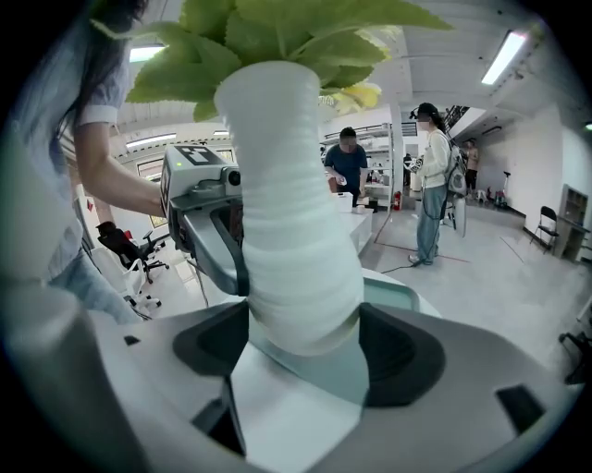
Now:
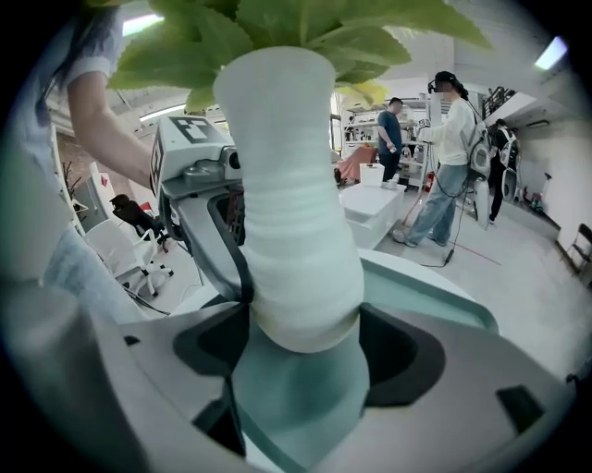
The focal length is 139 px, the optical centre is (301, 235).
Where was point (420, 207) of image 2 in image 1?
[392, 224]
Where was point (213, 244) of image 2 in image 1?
moved
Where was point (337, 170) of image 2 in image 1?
hidden
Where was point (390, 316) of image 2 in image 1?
on the gripper
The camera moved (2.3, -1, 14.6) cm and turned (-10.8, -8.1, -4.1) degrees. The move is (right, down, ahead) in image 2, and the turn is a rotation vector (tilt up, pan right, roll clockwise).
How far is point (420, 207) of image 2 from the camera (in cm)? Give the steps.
In image 1: (392, 224)
Lens distortion: too large to triangulate
Depth by eye ≈ 173.9 cm
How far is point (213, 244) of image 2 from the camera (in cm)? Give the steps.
In image 1: it moved, so can't triangulate
Depth by eye ≈ 7.8 cm
